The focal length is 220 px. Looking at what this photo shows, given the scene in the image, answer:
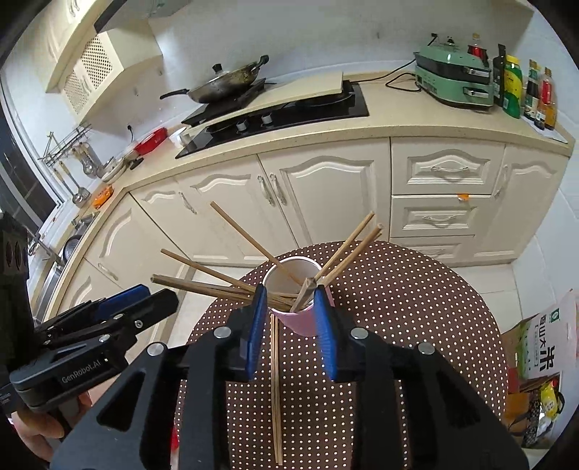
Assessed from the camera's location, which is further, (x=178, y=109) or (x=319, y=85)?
(x=178, y=109)

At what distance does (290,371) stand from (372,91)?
89.0 centimetres

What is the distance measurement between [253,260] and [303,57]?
3.459ft

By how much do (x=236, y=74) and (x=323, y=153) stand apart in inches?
17.19

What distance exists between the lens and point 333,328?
0.083 metres

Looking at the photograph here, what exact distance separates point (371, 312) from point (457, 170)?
527mm

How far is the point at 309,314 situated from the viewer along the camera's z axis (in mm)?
243

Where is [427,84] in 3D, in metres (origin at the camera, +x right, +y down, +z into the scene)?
(0.476, -0.518, 0.520)

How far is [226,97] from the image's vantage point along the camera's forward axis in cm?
70.5

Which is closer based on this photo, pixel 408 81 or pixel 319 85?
pixel 319 85

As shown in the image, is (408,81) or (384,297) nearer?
(384,297)

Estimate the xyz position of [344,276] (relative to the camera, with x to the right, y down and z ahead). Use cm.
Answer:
(9.0, 6.6, 35.3)

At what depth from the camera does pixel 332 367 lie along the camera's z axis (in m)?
0.067

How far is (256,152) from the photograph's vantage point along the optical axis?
62.5 cm

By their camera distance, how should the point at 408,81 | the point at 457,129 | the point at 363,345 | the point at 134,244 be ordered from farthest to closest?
the point at 134,244 > the point at 408,81 > the point at 457,129 > the point at 363,345

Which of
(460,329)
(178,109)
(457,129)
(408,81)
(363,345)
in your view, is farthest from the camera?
(178,109)

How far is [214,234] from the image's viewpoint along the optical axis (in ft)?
3.458

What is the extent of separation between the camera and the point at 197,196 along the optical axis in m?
0.849

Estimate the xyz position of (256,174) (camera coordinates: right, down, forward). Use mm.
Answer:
(-105, -199, 705)

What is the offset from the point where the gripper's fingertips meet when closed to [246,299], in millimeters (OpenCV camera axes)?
(-45, 29, 91)

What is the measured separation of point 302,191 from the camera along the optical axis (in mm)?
724

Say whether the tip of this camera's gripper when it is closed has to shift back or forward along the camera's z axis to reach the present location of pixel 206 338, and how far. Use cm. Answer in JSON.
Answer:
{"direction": "back", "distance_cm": 5.5}

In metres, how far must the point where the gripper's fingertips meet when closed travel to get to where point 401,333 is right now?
0.230

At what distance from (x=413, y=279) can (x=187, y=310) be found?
128.0cm

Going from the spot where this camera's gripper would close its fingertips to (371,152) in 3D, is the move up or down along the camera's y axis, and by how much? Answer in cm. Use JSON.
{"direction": "up", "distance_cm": 26.5}

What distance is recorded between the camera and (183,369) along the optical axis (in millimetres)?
63

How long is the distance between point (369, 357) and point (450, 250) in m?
0.984
